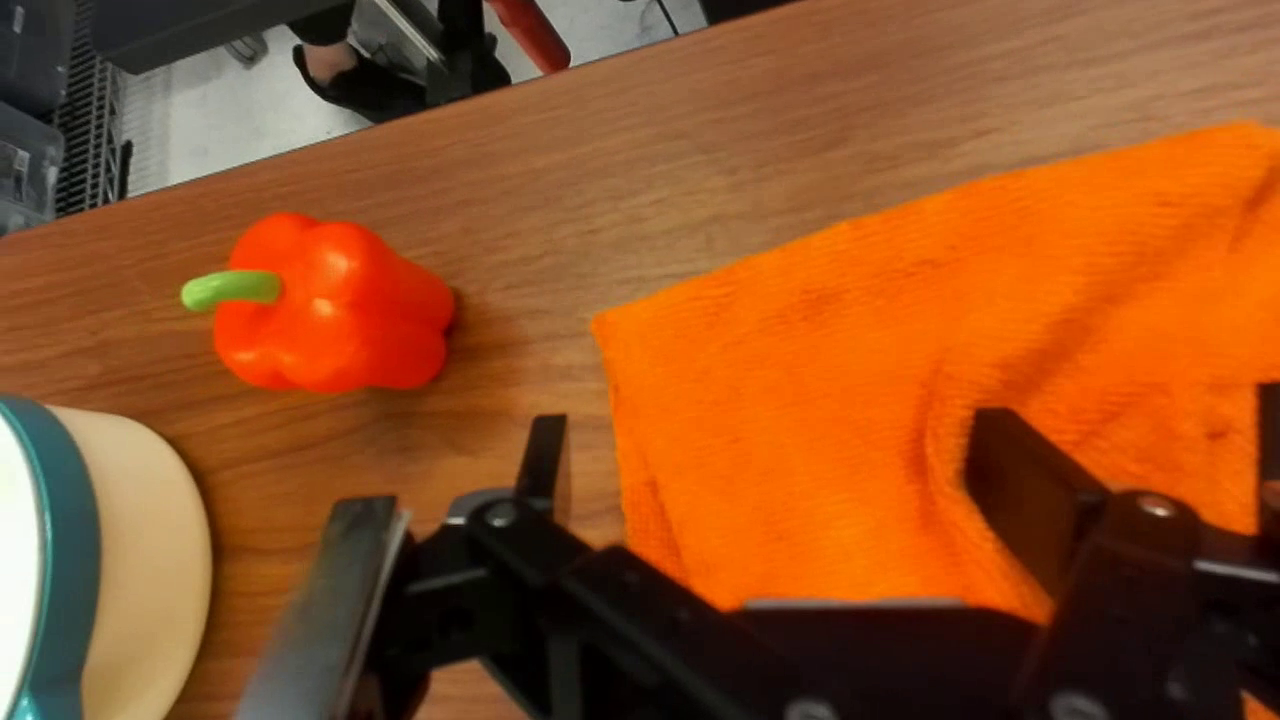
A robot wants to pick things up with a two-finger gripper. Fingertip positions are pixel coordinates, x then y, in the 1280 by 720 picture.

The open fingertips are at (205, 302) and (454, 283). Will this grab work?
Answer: Yes

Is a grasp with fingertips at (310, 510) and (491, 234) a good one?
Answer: No

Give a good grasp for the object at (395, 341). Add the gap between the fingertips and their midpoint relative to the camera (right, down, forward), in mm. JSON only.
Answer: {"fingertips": [[203, 401], [447, 216]], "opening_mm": 83, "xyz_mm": [-83, -13, 188]}

